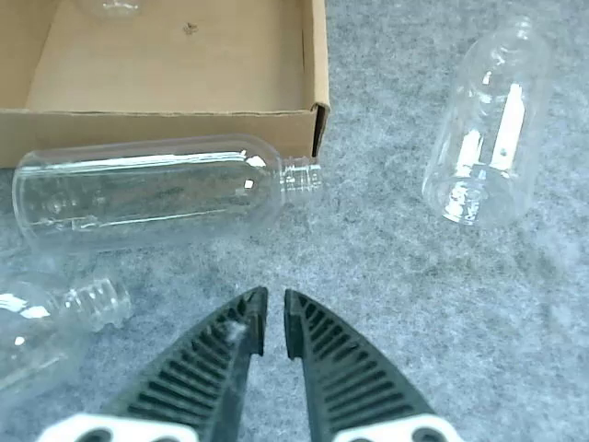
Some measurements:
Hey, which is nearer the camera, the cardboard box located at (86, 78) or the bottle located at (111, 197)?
Pretty sure it's the bottle.

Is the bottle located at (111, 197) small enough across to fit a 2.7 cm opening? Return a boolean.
false

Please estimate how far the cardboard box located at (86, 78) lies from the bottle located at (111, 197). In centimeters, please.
They're about 9.0 cm apart.

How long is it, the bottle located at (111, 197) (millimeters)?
Maybe 111 mm.

